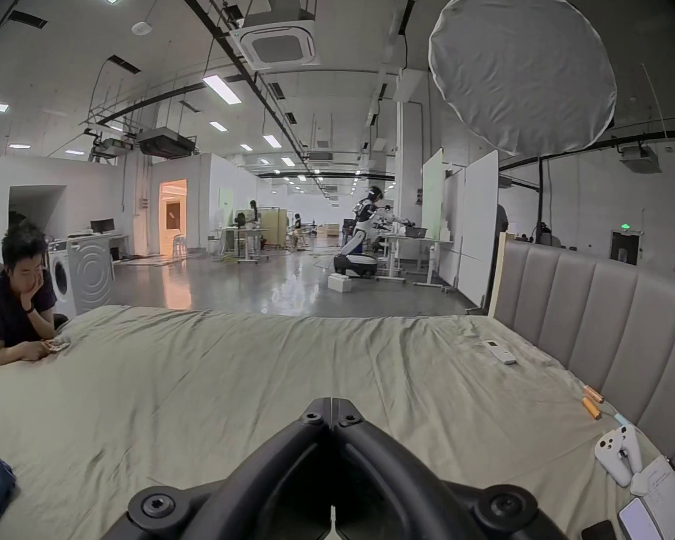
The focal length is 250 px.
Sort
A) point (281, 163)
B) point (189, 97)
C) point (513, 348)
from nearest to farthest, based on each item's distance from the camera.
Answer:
point (513, 348) < point (189, 97) < point (281, 163)

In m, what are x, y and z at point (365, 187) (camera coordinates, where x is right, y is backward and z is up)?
(0.777, -6.793, 2.290)

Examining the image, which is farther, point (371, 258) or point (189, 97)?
point (189, 97)

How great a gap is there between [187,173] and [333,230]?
14.629 feet

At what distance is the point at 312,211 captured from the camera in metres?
6.976

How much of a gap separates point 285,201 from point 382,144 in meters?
3.194

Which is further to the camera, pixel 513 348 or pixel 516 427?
pixel 513 348

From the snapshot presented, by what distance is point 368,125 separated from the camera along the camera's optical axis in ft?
21.251

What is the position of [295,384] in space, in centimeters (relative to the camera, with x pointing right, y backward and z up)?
(-9.6, -53.5, -26.1)

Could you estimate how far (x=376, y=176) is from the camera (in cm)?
673.8

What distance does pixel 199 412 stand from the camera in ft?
1.309

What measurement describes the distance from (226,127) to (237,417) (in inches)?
315.89

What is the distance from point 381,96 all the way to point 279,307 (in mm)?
5976

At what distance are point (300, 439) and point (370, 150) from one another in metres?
7.636

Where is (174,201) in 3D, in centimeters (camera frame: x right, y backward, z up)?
(-466.4, -619.9, 208.9)

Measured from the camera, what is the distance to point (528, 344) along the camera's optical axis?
2.282 ft

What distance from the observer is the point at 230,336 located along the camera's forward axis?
2.490 feet

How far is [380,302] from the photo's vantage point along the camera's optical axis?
2.895m

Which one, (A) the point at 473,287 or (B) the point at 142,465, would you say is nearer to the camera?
(B) the point at 142,465

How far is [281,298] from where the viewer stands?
2.963 meters

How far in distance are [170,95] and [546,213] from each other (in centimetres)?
994.9

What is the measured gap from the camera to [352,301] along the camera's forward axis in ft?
9.528

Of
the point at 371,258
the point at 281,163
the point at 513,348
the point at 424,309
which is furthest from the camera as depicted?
the point at 281,163
